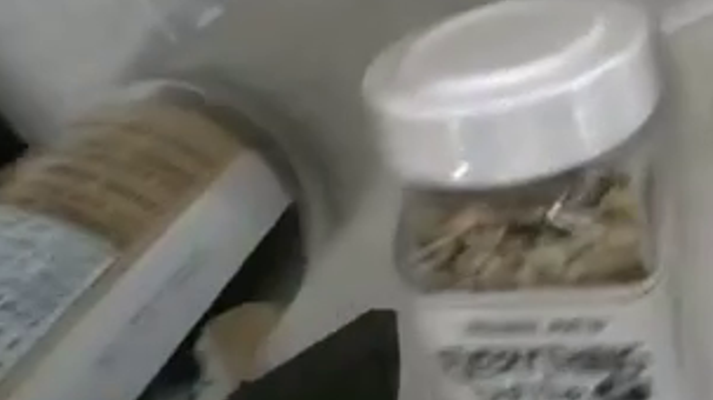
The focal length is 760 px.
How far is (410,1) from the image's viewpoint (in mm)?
148

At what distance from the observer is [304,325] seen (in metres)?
0.211

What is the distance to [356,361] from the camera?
0.285ft

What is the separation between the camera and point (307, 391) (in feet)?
0.261

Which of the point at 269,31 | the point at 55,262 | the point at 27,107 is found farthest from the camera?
the point at 27,107

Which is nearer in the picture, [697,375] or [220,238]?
[220,238]

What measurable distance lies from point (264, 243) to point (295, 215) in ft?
0.037

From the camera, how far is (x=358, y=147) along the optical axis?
17.2cm

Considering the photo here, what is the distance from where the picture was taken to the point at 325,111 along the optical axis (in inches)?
6.72

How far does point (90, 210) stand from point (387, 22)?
0.064 metres

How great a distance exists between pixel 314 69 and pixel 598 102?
78 millimetres

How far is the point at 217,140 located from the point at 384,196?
0.134 feet

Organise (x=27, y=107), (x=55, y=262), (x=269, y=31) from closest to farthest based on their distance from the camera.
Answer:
1. (x=55, y=262)
2. (x=269, y=31)
3. (x=27, y=107)

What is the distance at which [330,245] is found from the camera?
192mm

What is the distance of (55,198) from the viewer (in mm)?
134

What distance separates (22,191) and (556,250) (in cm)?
8.6

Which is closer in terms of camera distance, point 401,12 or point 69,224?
point 69,224

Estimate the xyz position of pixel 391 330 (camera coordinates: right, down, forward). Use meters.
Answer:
(0.005, 0.017, 0.101)

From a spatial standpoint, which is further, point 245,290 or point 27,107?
point 27,107

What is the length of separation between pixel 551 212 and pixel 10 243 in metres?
0.080

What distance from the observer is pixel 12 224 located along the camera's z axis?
12.8cm

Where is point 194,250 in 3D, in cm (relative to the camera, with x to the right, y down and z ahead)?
(-2.7, 0.9, 13.8)

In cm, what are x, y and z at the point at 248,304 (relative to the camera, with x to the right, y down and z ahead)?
(-1.9, 1.9, 14.5)
